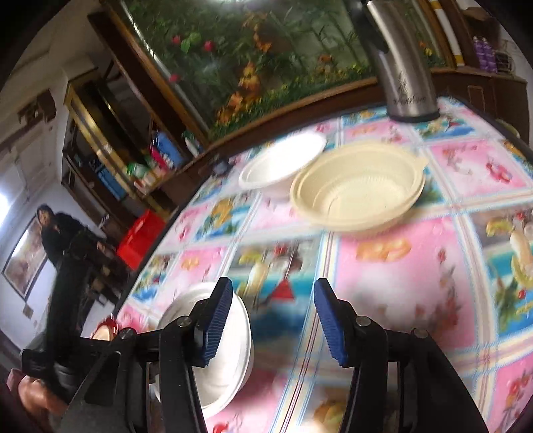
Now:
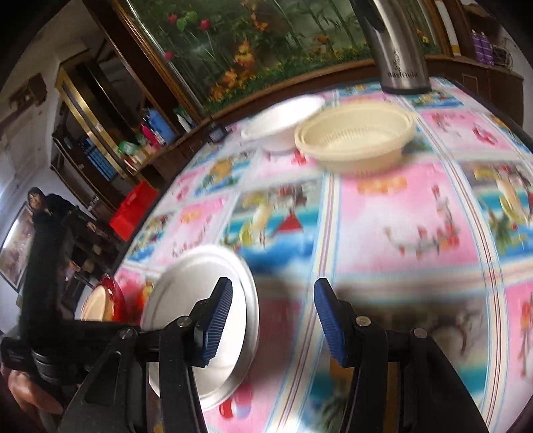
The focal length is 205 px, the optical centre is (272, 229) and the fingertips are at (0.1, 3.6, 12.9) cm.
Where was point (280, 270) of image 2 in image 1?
[271, 342]
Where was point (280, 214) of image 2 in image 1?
[275, 278]
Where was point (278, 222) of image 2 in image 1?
[272, 288]
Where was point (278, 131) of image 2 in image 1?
[274, 181]
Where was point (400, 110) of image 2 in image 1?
[407, 152]
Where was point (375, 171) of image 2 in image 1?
[377, 233]
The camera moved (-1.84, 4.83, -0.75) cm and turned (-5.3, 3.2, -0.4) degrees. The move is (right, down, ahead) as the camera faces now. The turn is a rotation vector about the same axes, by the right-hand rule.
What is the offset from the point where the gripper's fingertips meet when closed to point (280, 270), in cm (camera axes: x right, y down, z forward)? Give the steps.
Same point in image 1: (271, 342)
Lens distortion: too large to triangulate
Depth by eye ≈ 17.8 cm
Right of the camera = (x − centre x) × depth ÷ focal length = (280 − 272) × 17.8 ÷ 205 = 0.7 cm
Down from the camera = (y − centre y) × depth ÷ focal length = (270 − 229) × 17.8 ÷ 205 = 3.6 cm
From the fingertips = (right, down, depth) − fingertips = (0.7, 3.6, 17.8) − (0.1, 3.6, 12.9) = (0.6, 0.0, 4.9) cm
Between the fingers? no
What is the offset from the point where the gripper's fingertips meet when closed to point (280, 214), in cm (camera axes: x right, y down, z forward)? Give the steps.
Same point in image 1: (275, 278)
Lens distortion: small
Corrected for the turn = (275, 278) rotated by (5.3, -3.2, 0.4) degrees = (263, 258)
Shift in y = 258 − 214 = 44 px
Pixels from centre = 258 − 229 = 29 px
Depth = (focal length × move down − pixels from centre × move ahead) ÷ shift = (205 × 4.83 − 29 × (-0.75)) ÷ 44 = (990.15 − (-21.75)) ÷ 44 = 1011.9 ÷ 44 = 23.0 cm
Right of the camera = (x − centre x) × depth ÷ focal length = (280 − 272) × 23.0 ÷ 205 = 0.9 cm
Down from the camera = (y − centre y) × depth ÷ focal length = (214 − 229) × 23.0 ÷ 205 = -1.7 cm
From the fingertips = (right, down, depth) − fingertips = (0.9, -1.7, 23.0) − (0.1, 3.6, 12.9) = (0.8, -5.3, 10.1) cm
Between the fingers? no
